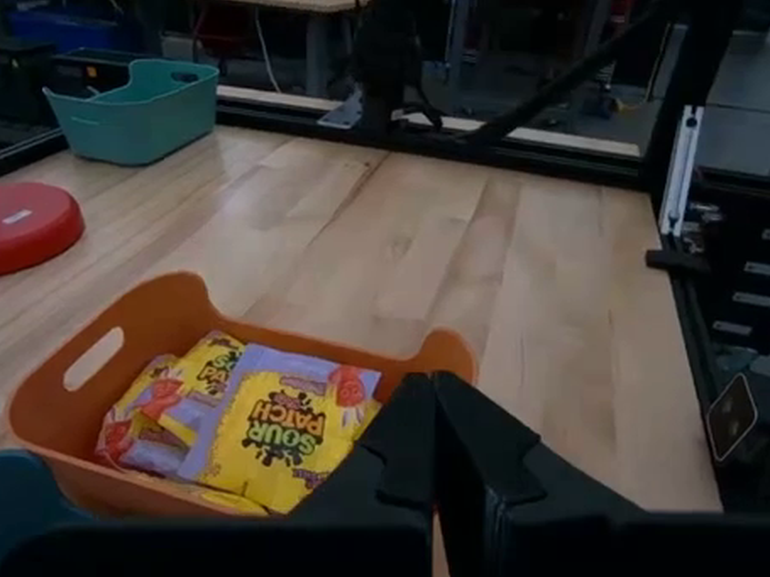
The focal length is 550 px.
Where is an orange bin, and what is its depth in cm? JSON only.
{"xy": [158, 320], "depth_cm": 33.3}
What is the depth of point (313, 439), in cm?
27.8
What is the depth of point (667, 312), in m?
0.470
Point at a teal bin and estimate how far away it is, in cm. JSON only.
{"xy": [127, 126], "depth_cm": 63.6}
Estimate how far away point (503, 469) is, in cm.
6.7
